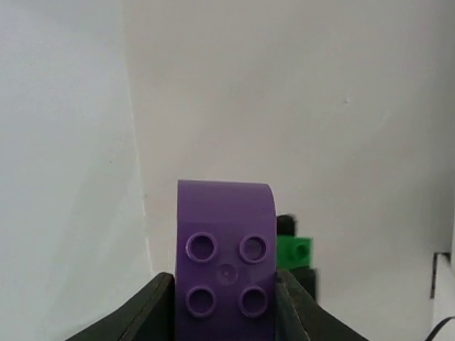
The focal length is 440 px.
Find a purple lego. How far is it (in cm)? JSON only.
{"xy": [228, 240], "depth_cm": 13.3}
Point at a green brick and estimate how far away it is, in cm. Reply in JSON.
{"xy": [293, 249], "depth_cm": 22.7}
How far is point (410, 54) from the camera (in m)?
0.691
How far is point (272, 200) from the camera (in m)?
0.141
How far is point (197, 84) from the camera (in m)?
0.756
